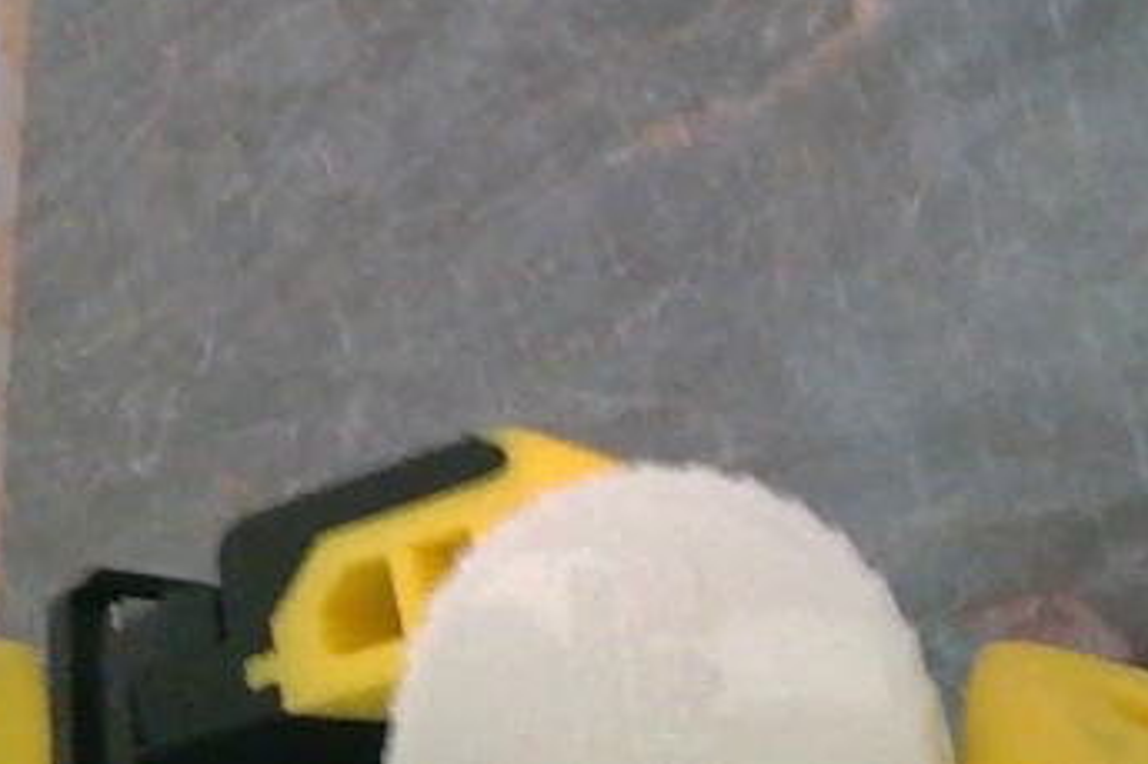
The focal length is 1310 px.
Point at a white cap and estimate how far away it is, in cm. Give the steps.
Location: (669, 745)
Endpoints: (388, 745), (946, 745)
Size in the image = 946 - 388 = 558 px
Real size ~ 4.1 cm
Distance from the camera = focal length * real size / size in the image = 1310 * 4.1 / 558 = 9.6 cm
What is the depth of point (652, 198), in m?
0.42
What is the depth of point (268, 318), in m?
0.53
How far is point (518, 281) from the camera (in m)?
0.45
